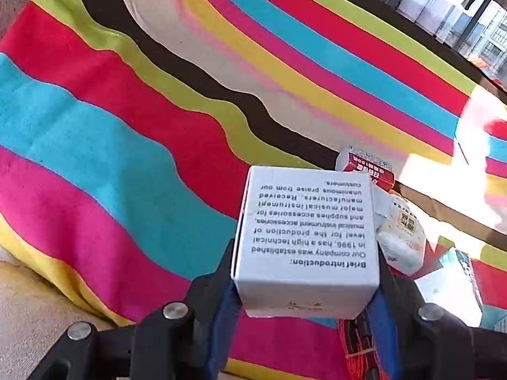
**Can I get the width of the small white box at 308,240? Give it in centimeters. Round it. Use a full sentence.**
From the image, the width of the small white box at 308,240 is estimated at 4 cm.

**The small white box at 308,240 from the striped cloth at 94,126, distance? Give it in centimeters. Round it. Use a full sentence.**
As the crow flies, the small white box at 308,240 to the striped cloth at 94,126 is 15 cm.

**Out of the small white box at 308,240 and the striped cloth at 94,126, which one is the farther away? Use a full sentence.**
Between the small white box at 308,240 and the striped cloth at 94,126, the one lying at greater depth is the striped cloth.

